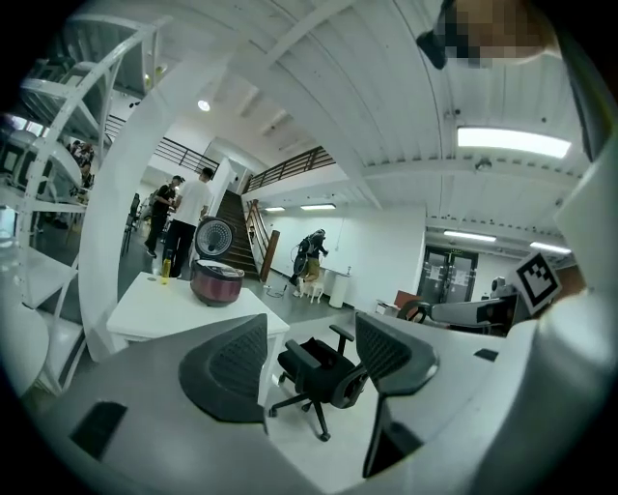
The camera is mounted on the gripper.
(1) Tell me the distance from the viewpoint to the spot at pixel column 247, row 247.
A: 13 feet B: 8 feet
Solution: A
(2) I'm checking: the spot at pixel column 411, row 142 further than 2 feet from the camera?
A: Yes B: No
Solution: A
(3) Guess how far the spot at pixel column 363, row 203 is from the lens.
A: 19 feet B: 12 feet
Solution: B
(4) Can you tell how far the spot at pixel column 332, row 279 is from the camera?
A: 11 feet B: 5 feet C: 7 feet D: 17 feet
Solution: A
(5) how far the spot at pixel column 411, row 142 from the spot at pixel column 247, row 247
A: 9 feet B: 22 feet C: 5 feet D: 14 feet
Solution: D
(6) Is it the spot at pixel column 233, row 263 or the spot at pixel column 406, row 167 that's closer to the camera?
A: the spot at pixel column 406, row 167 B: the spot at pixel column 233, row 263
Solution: A
